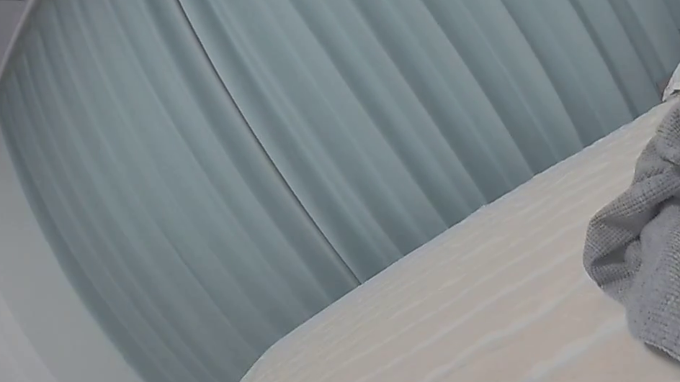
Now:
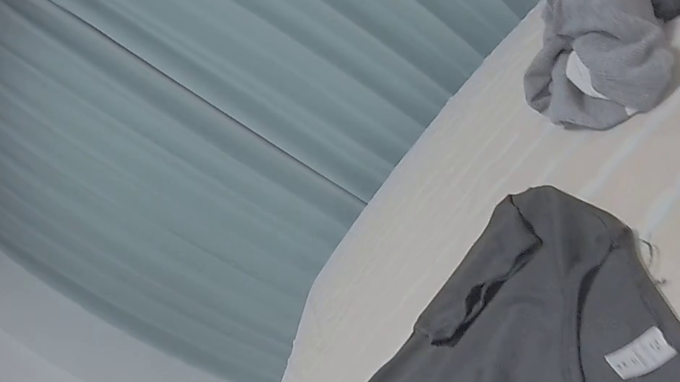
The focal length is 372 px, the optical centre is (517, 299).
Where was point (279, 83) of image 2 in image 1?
[318, 126]
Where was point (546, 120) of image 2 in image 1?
[613, 310]
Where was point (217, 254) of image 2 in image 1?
[195, 270]
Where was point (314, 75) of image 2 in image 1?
[356, 131]
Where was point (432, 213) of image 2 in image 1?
[392, 366]
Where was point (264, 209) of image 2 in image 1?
[256, 247]
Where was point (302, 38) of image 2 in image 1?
[359, 90]
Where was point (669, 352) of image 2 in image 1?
out of view
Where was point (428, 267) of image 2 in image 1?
out of view
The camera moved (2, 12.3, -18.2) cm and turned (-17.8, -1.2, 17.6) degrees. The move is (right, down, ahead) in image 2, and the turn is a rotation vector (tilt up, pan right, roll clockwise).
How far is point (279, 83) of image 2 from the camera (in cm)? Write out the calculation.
Match in image 1: (318, 126)
Lens distortion: too large to triangulate
Depth by eye ≈ 115.4 cm
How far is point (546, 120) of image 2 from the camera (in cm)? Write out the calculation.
Match in image 1: (613, 310)
Lens distortion: too large to triangulate
Depth by eye ≈ 41.5 cm
